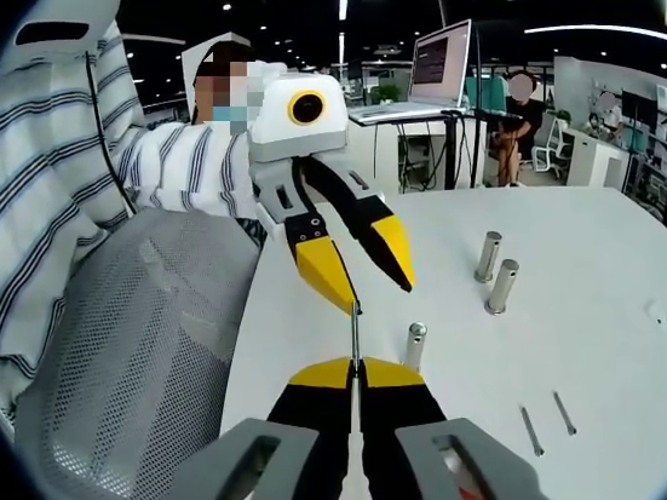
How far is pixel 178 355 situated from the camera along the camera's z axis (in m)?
0.220

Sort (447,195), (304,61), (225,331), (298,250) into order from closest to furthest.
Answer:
(298,250)
(225,331)
(447,195)
(304,61)

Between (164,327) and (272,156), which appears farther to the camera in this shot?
(164,327)

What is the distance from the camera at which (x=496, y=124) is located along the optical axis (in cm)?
161.6

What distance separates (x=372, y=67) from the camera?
3.968 meters

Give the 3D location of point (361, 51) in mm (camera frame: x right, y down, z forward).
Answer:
(489, -3766, 3778)

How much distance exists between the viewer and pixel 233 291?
0.330 metres

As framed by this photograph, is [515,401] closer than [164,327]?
Yes

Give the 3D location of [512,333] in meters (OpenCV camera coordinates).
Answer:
(0.188, 0.090, 0.212)

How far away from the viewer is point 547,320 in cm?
20.9

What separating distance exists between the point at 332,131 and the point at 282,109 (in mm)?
44

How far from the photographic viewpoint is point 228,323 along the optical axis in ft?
0.985

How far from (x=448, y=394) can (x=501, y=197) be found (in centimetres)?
46.2

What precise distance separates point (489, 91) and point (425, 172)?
125.4cm

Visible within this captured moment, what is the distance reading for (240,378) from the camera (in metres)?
0.219

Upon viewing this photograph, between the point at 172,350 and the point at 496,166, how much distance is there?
97.09 inches

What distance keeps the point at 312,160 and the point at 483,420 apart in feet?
0.845

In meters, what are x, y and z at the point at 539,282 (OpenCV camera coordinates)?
(0.272, 0.045, 0.258)

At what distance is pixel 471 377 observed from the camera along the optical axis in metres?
0.187

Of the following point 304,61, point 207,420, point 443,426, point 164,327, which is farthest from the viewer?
point 304,61

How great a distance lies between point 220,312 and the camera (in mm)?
297

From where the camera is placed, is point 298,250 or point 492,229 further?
point 492,229

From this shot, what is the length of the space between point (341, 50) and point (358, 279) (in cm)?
511.9
